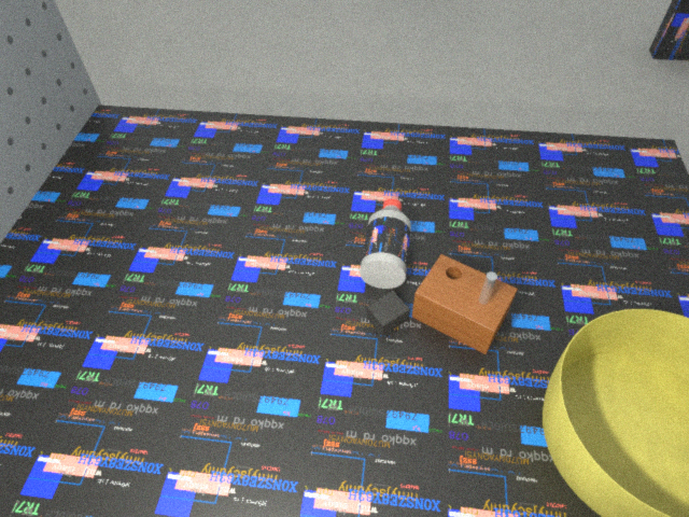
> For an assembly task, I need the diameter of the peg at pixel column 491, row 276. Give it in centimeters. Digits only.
1.3
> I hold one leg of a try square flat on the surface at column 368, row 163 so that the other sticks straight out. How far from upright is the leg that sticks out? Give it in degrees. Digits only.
0
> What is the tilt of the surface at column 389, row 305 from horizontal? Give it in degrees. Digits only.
0
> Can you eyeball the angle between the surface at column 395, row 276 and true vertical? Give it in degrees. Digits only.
0
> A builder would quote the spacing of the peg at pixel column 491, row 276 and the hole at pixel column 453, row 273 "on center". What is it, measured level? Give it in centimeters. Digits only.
5.8
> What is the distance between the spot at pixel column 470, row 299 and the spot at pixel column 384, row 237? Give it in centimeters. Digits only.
15.6
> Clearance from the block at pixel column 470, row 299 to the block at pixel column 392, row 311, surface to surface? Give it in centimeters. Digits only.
0.7
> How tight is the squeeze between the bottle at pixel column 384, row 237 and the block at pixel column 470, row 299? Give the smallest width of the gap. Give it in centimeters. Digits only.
3.2
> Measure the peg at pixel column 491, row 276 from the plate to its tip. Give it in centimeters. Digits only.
5.5
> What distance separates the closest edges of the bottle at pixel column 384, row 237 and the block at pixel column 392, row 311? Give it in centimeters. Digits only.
2.2
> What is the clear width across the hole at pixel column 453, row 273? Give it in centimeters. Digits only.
2.3
